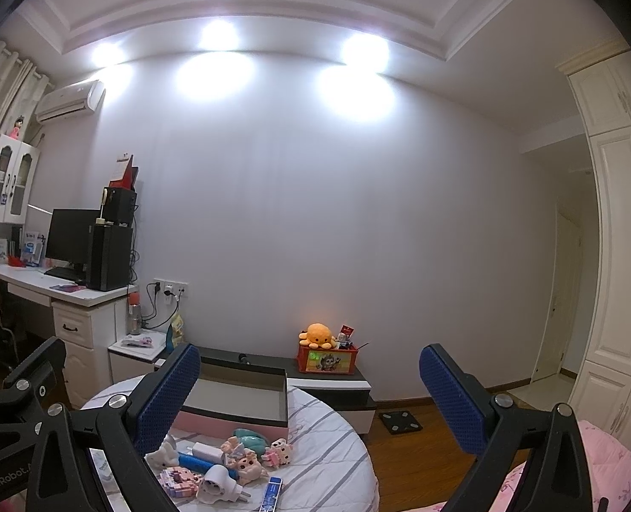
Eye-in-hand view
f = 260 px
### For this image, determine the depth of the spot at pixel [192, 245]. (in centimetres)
147.8 centimetres.

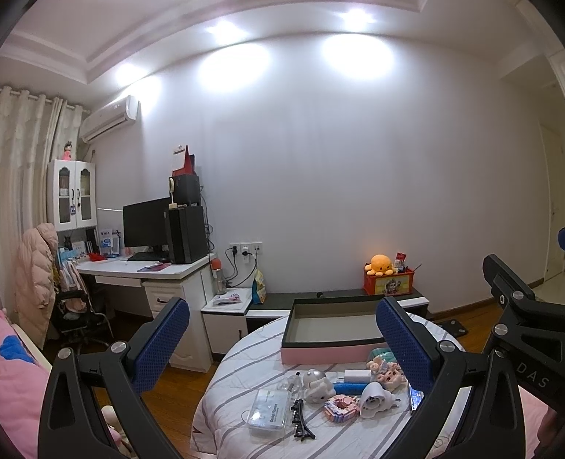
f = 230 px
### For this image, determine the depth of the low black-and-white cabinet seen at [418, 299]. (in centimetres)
121.7 centimetres.

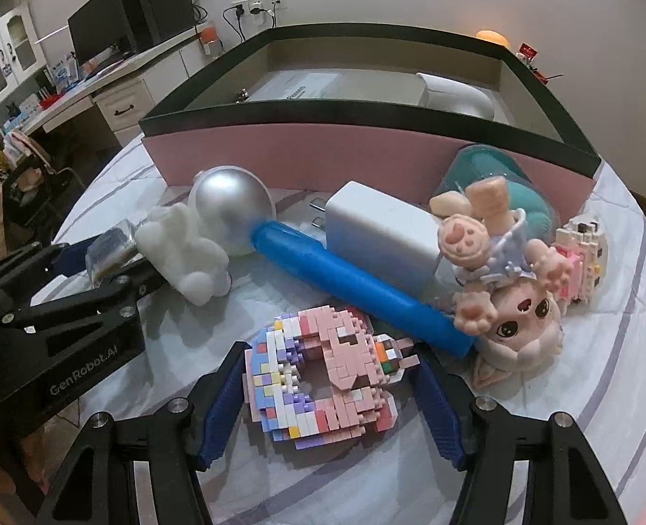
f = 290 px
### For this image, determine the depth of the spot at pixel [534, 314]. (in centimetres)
7.8 centimetres.

